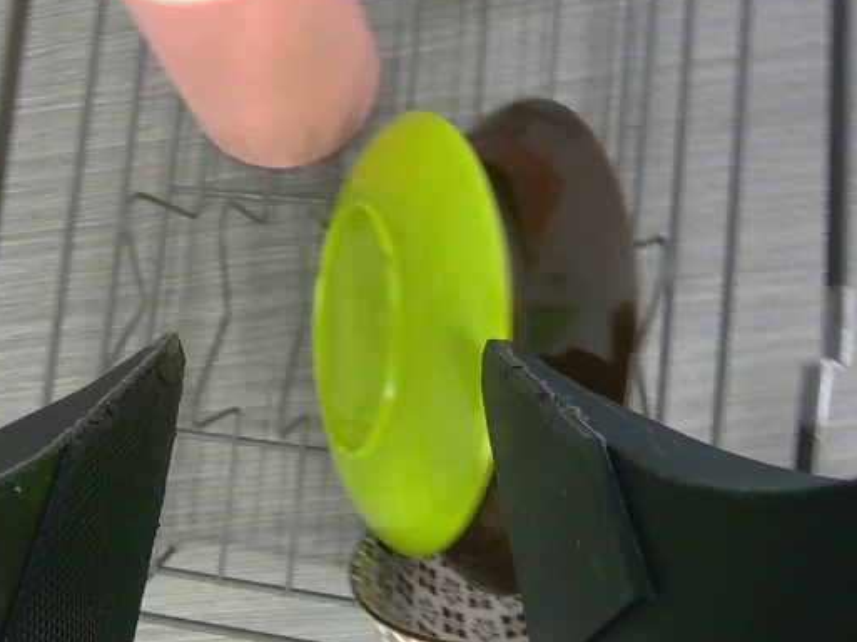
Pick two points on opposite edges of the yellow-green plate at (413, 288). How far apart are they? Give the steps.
Physical size ≈ 13.5 cm
Edge pixels: (412, 112), (412, 555)
Size in pixels = 555 - 112 = 443 px
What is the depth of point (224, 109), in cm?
23.4
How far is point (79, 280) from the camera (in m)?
0.323
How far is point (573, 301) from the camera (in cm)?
16.0
